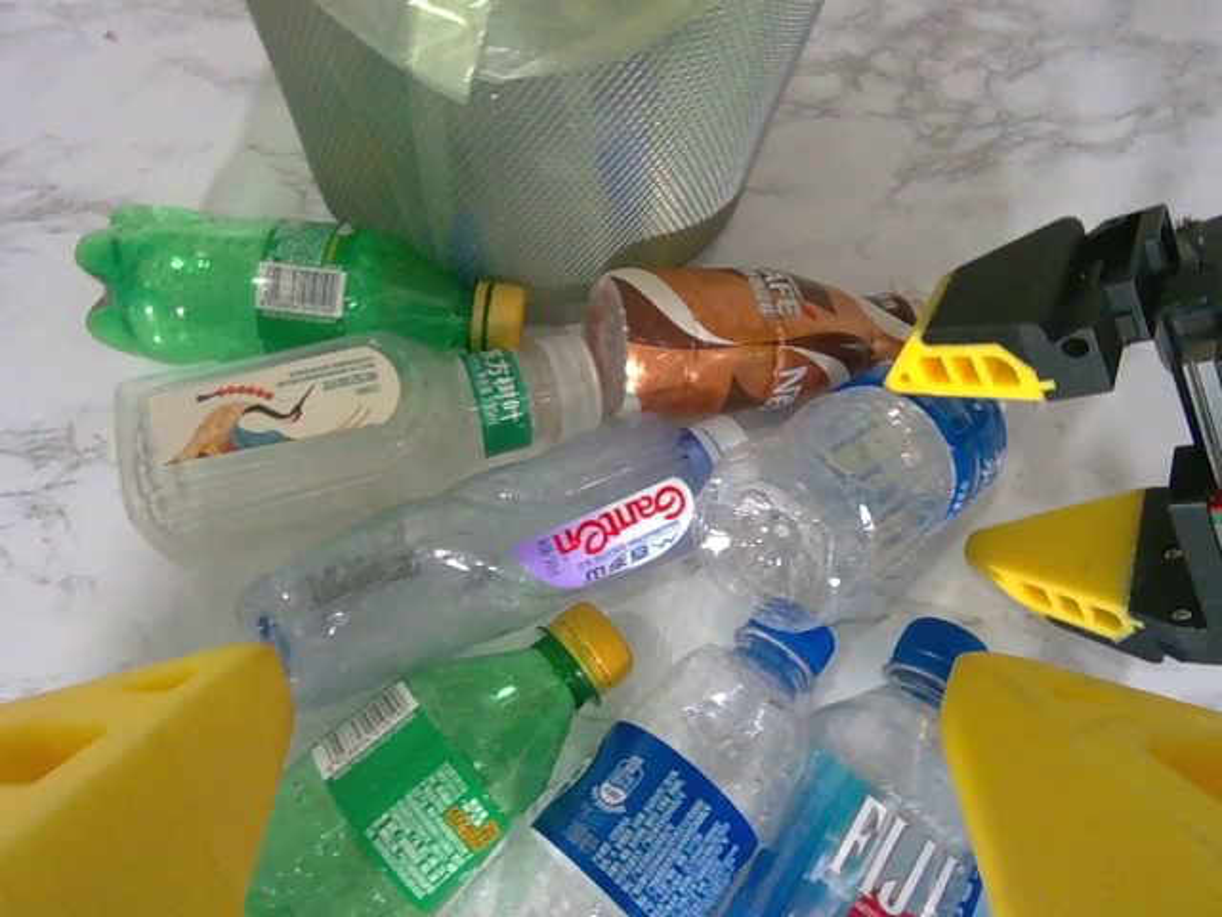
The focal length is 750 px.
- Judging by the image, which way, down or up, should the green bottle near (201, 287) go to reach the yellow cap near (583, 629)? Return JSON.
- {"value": "down"}
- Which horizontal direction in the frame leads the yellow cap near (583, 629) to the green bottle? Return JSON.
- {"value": "left"}
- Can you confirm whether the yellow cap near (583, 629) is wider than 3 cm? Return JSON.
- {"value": false}
